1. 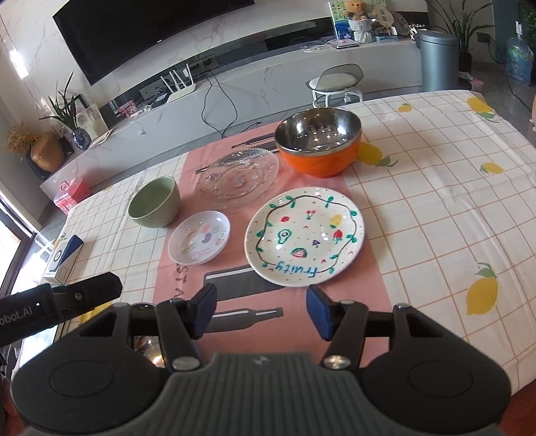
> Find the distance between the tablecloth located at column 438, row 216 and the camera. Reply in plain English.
It's about 0.3 metres away.
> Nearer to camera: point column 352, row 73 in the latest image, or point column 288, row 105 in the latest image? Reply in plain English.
Point column 352, row 73 in the latest image is closest.
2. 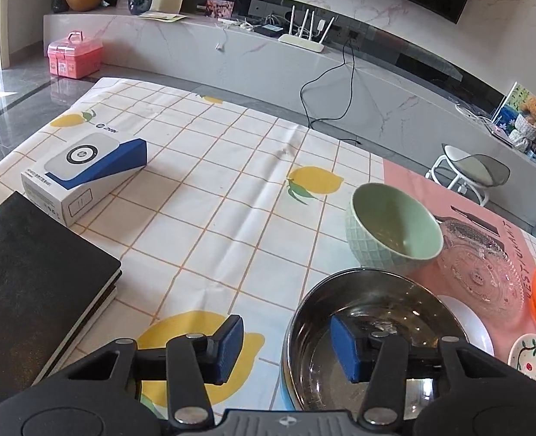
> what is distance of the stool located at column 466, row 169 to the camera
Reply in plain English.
Roughly 1.1 metres.
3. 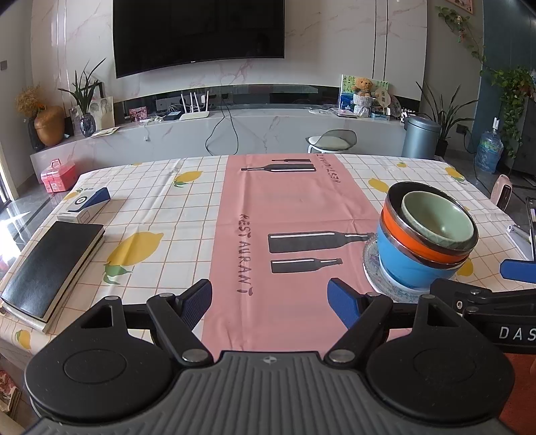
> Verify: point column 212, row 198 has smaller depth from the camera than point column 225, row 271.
no
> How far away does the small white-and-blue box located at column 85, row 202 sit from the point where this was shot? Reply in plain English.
The depth is 0.4 metres.
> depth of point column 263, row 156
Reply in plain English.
The depth is 0.6 metres.
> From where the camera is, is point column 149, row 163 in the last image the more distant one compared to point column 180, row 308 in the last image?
yes
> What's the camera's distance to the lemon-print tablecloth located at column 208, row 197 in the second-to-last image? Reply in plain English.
Its depth is about 0.3 metres.
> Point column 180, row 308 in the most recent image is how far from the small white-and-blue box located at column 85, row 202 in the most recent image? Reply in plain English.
About 0.5 metres.
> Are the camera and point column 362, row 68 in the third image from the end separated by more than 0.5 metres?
yes
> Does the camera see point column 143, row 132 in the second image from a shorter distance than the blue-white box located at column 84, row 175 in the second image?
no
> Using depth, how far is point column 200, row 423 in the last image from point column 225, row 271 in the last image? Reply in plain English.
Just about 0.3 metres.
